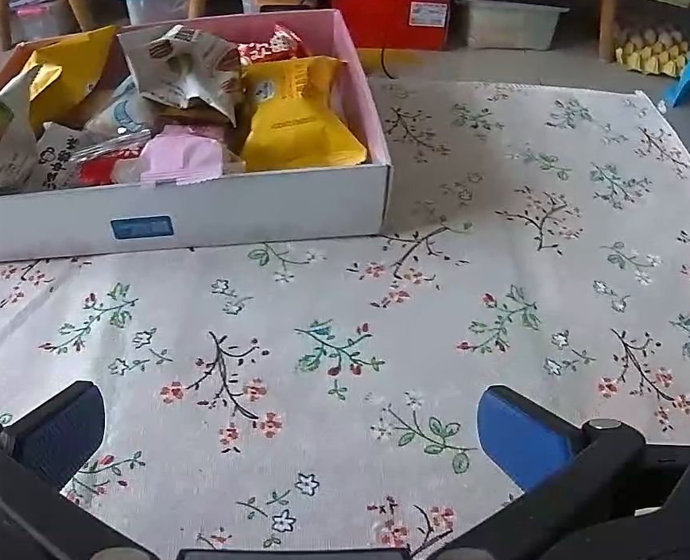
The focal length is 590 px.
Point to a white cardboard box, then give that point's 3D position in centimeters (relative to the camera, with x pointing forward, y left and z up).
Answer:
(168, 220), at (28.0, 8.6, 2.9)

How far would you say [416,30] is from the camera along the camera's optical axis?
106.1cm

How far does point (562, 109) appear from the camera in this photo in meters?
0.41

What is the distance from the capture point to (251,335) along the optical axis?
268 mm

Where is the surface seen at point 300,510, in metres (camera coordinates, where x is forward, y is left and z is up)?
(0.215, 0.016, -0.089)

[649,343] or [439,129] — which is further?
[439,129]

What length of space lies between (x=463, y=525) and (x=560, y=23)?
1.24 meters

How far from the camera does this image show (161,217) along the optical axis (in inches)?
10.96

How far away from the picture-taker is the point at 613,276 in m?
0.30

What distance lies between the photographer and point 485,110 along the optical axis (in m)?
0.40

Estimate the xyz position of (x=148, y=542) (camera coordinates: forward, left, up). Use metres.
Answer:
(0.200, 0.073, -0.101)

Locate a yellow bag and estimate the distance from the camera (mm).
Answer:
(299, 121), 311 mm

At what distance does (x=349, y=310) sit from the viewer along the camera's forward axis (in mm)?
281

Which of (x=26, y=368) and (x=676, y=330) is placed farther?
(x=676, y=330)

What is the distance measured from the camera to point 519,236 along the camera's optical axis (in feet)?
1.06

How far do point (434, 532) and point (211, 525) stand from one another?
85 mm

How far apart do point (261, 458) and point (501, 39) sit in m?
1.09

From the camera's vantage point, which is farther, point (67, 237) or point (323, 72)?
point (323, 72)

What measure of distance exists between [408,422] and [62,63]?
0.29 metres

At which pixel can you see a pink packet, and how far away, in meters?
[180, 156], 0.267 meters

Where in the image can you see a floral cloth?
(374, 323)
